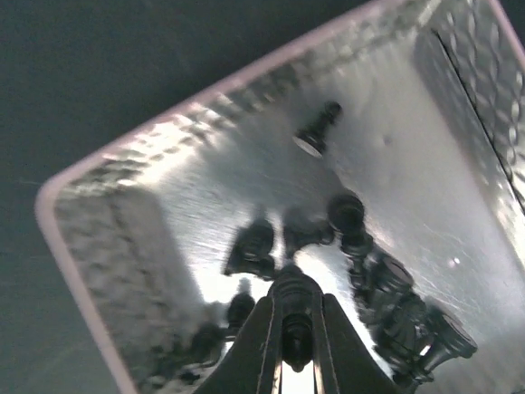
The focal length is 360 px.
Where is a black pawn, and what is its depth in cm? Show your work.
Location: (320, 234)
Edge pixels: (284, 243), (333, 234)
Size in pixels = √((333 - 284)² + (243 - 234)²) = 50 px
Physical size ≈ 2.2 cm
Depth = focal length · physical size / size in pixels = 360 · 2.2 / 50 = 15.8 cm
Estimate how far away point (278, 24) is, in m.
0.16
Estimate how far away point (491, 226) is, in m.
0.15
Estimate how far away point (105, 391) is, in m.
0.18
